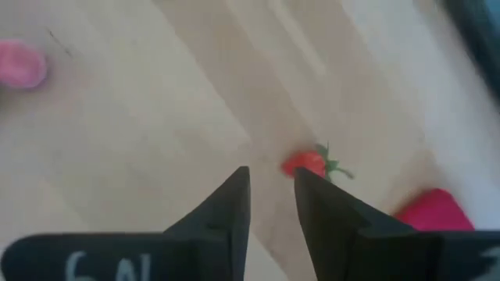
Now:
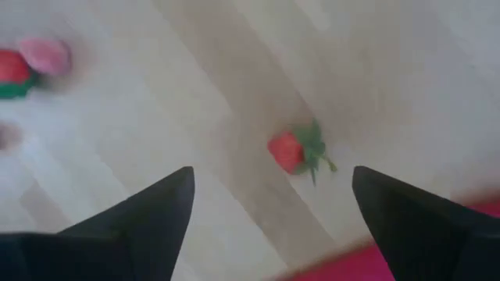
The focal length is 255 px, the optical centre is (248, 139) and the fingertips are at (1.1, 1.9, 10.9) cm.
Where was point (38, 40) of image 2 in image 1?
[21, 45]
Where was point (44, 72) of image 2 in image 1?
[12, 83]
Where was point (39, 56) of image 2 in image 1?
[18, 63]
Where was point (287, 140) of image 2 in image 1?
[314, 156]
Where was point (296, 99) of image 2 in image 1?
[302, 127]
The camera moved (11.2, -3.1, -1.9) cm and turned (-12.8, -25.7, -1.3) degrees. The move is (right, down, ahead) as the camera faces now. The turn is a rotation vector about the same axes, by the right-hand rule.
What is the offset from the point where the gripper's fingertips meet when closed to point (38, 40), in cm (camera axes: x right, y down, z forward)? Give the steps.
Same point in image 1: (21, 45)
Lens distortion: small
Without the rotation = (21, 45) rotated by (12.8, 25.7, 1.3) degrees = (166, 2)
Disparity in x = 166 - 38 = 128 px
Pixels from centre = 166 - 248 = -82 px
Depth = (focal length * move right - pixels from centre * move ahead) / disparity = (255 * 11.2 - (-82) * (-1.9)) / 128 = (2856 - 155.8) / 128 = 2700.2 / 128 = 21.1 cm
Right of the camera ~ -17.6 cm
Down from the camera ~ -8.2 cm
From the fingertips = (right, down, depth) - fingertips = (-17.6, -8.2, 21.1) - (1.1, 1.9, 10.9) = (-18.7, -10.1, 10.2) cm
Between the fingers? no
